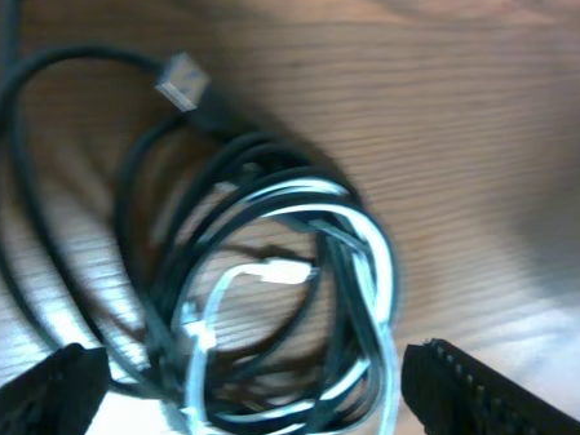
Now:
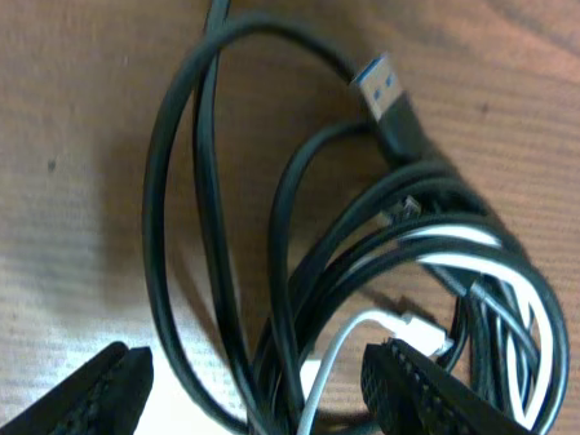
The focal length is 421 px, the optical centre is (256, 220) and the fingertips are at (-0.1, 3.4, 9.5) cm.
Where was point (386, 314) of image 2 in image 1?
[252, 262]
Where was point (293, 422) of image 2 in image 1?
[182, 374]
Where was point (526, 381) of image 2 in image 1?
[370, 282]
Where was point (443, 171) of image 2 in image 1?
[262, 139]
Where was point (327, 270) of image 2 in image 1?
[187, 242]
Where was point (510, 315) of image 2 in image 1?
[349, 237]
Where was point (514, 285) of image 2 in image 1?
[346, 215]
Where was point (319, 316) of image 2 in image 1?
[187, 283]
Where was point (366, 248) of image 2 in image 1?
[216, 216]
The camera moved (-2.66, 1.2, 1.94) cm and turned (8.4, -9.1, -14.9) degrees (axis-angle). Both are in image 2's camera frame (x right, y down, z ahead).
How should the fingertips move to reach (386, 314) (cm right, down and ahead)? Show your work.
Same point in image 1: (252, 262)
Lens distortion: small
Without the rotation = (252, 262) rotated by (-8.4, 9.1, 14.9) degrees = (300, 332)
Shift in x = 300 - 386 = -86 px
Pixels from centre = 300 - 256 = 44 px
Depth = (focal length * move right - pixels from centre * move ahead) / shift = (421 * (-2.66) - 44 * 1.94) / (-86) = (-1119.86 - 85.36) / (-86) = -1205.22 / (-86) = 14.0 cm
Right of the camera = (x - centre x) * depth / focal length = (386 - 256) * 14.0 / 421 = 4.3 cm
Down from the camera = (y - centre y) * depth / focal length = (314 - 220) * 14.0 / 421 = 3.1 cm
From the fingertips = (right, down, depth) - fingertips = (4.3, 3.1, 14.0) - (-0.1, 3.4, 9.5) = (4.4, -0.3, 4.5) cm
Would the fingertips close on that exact spot? no
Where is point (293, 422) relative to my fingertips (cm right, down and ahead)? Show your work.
Same point in image 1: (182, 374)
Lens distortion: small
Without the rotation = (182, 374) rotated by (-8.4, 9.1, 14.9) degrees = (200, 426)
Shift in x = 200 - 293 = -93 px
Pixels from centre = 200 - 256 = -56 px
Depth = (focal length * move right - pixels from centre * move ahead) / shift = (421 * (-2.66) - (-56) * 1.94) / (-93) = (-1119.86 - (-108.64)) / (-93) = -1011.22 / (-93) = 10.9 cm
Right of the camera = (x - centre x) * depth / focal length = (293 - 256) * 10.9 / 421 = 1.0 cm
Down from the camera = (y - centre y) * depth / focal length = (422 - 220) * 10.9 / 421 = 5.2 cm
From the fingertips = (right, down, depth) - fingertips = (1.0, 5.2, 10.9) - (-0.1, 3.4, 9.5) = (1.1, 1.8, 1.4) cm
Would the fingertips close on that exact spot? no
